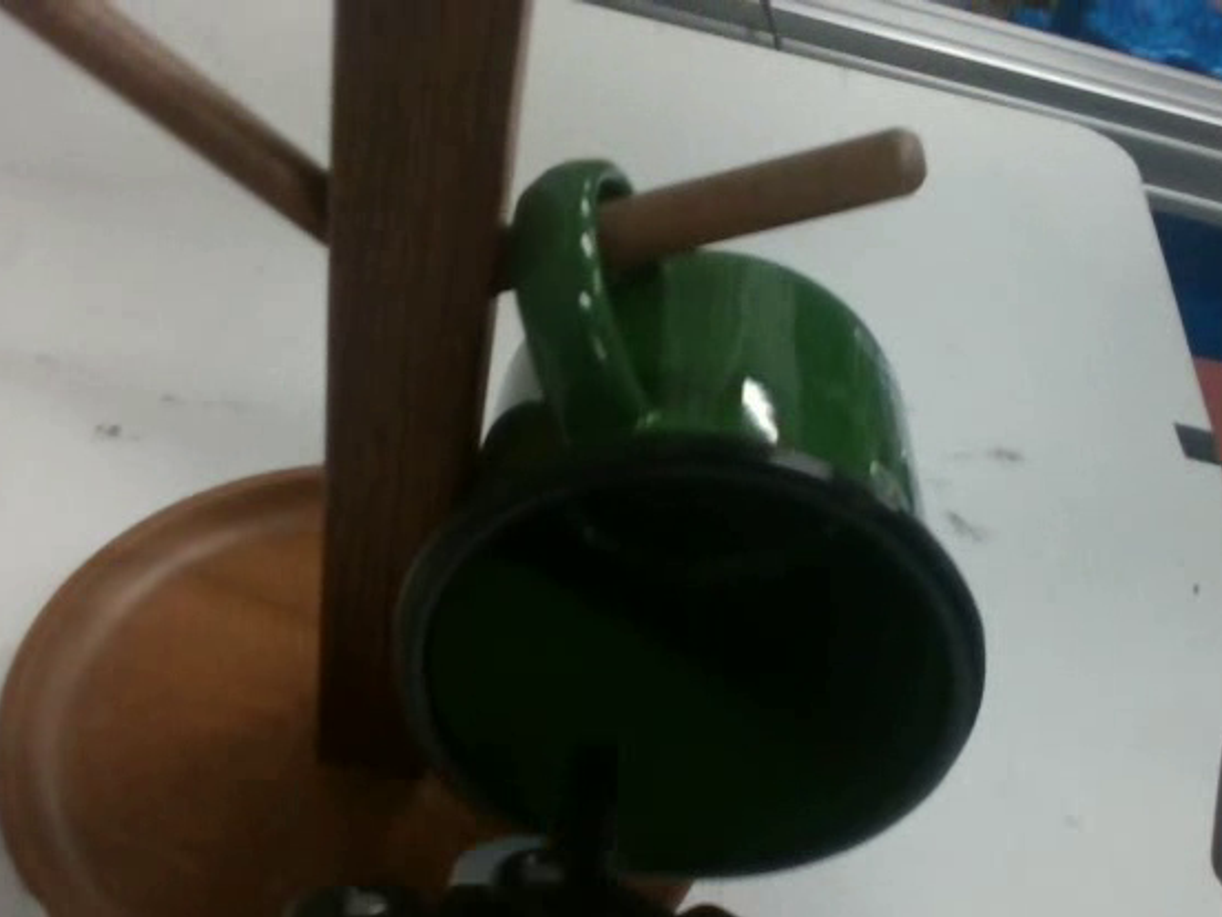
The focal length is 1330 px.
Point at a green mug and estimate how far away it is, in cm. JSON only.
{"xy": [691, 588], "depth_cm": 25.2}
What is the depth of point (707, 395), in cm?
19.1
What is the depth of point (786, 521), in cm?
24.2
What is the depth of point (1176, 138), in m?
0.76
